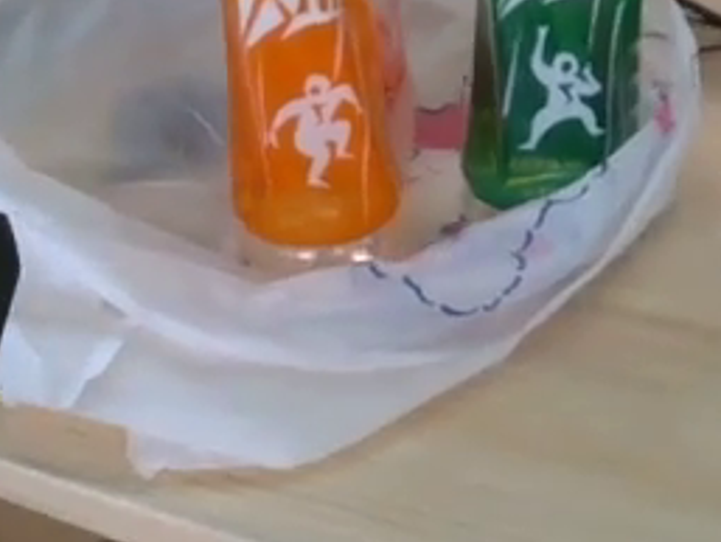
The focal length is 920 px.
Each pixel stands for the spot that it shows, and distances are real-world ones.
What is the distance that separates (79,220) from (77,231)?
0.01 m

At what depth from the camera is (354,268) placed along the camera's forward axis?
0.33m

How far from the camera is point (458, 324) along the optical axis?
308mm

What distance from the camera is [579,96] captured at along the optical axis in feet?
1.11

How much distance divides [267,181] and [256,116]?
0.081ft

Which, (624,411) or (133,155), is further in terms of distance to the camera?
(133,155)

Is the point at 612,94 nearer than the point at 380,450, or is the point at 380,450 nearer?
the point at 380,450

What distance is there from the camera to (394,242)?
0.39m

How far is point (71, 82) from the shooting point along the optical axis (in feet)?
1.33

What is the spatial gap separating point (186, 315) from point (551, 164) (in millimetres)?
148

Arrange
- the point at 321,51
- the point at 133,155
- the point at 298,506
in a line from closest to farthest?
the point at 298,506 → the point at 321,51 → the point at 133,155

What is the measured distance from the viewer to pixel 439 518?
0.857ft

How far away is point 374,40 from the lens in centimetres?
33.8

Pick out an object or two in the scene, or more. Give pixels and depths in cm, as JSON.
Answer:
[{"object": "shopping bag", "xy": [26, 82], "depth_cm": 37.1}]

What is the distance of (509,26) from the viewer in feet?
1.09

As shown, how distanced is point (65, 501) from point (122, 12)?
0.765 ft

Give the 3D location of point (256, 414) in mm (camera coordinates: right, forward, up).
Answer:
(-32, 279, -44)

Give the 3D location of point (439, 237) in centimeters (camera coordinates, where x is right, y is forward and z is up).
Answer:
(3.2, 38.9, 1.4)
